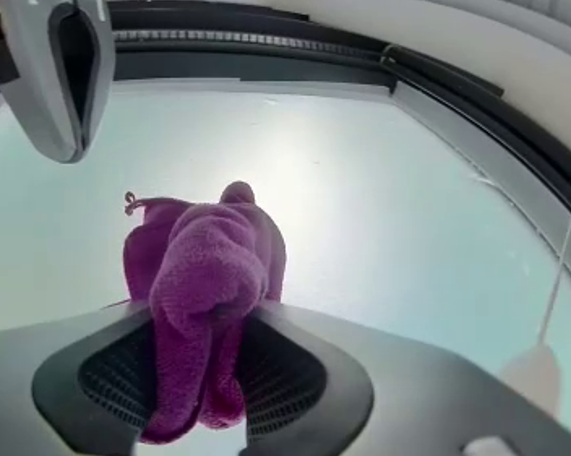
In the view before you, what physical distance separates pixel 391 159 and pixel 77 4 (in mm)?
345

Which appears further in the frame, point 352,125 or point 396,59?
point 396,59

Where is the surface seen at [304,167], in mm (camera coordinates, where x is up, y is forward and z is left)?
(59, 246, -20)

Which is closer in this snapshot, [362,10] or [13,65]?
[13,65]

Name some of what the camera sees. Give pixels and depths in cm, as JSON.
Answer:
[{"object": "purple cloth", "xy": [198, 276], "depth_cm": 7.4}]

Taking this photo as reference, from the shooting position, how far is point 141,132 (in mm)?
217

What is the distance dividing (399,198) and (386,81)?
37.7cm

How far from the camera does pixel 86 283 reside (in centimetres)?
11.4

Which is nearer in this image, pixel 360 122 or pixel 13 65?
pixel 13 65

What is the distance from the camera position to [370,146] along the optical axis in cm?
31.6

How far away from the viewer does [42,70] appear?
5.7 centimetres

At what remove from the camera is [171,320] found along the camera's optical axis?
0.240ft

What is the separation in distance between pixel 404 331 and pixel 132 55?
446 millimetres

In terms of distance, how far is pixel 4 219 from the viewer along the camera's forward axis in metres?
0.106

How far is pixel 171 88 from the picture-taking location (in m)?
0.299

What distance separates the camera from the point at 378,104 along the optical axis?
45.9 centimetres

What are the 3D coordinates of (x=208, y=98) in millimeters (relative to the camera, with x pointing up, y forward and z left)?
(185, 305, 104)

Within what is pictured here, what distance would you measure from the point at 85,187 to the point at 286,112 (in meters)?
0.274
